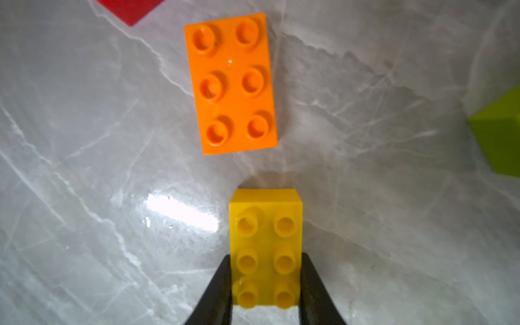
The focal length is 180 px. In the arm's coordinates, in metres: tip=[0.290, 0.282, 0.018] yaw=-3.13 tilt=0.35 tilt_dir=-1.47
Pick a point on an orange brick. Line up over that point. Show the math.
Orange brick: pixel (230, 84)
Going straight down, the gripper lands at: (259, 265)
Gap right in the picture ≈ -0.012 m
Gap up in the picture ≈ 0.082 m
Picture right, in the arm's axes = (cos(yaw), sin(yaw)) = (cos(-3.13), sin(-3.13)) = (-1.000, -0.012)
Picture up, in the arm's axes = (-sin(yaw), cos(yaw)) = (0.012, -1.000)
Move = gap right · picture right + gap up · picture up = -0.012 · (-1.000, -0.012) + 0.082 · (0.012, -1.000) = (0.013, -0.082) m
Goal = tip + move = (0.290, 0.282) + (0.013, -0.082) = (0.303, 0.200) m
Length of the move = √(0.013² + (-0.082)²) = 0.083 m
Lined up before moving (within 0.02 m)? 0.083 ≥ 0.02, so no
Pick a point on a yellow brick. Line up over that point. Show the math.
Yellow brick: pixel (266, 224)
Going straight down, the gripper lands at: (259, 265)
Gap right in the picture ≈ 0.003 m
Gap up in the picture ≈ 0.027 m
Picture right, in the arm's axes = (cos(yaw), sin(yaw)) = (cos(-3.13), sin(-3.13)) = (-1.000, -0.012)
Picture up, in the arm's axes = (-sin(yaw), cos(yaw)) = (0.012, -1.000)
Move = gap right · picture right + gap up · picture up = 0.003 · (-1.000, -0.012) + 0.027 · (0.012, -1.000) = (-0.003, -0.027) m
Goal = tip + move = (0.290, 0.282) + (-0.003, -0.027) = (0.287, 0.255) m
Length of the move = √((-0.003)² + (-0.027)²) = 0.027 m
Lined up before moving (within 0.02 m)? 0.027 ≥ 0.02, so no
